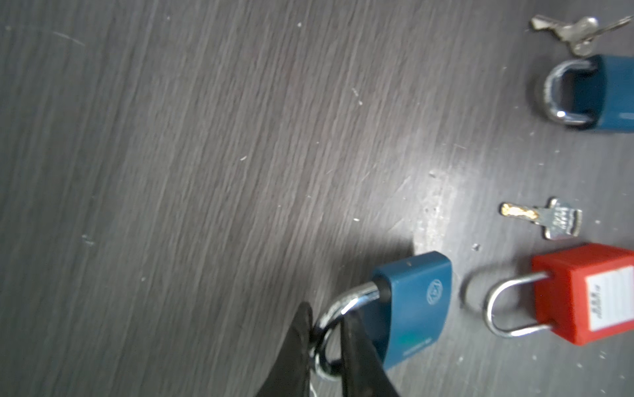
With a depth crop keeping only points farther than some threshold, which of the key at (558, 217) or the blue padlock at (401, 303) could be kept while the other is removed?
The key.
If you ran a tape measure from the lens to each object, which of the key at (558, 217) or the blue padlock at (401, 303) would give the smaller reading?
The blue padlock.
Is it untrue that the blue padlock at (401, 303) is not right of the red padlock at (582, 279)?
No.
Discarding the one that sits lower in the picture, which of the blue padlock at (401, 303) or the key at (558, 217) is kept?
The key.
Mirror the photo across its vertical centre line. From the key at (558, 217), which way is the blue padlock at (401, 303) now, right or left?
Right.
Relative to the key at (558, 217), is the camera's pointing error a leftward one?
Yes.
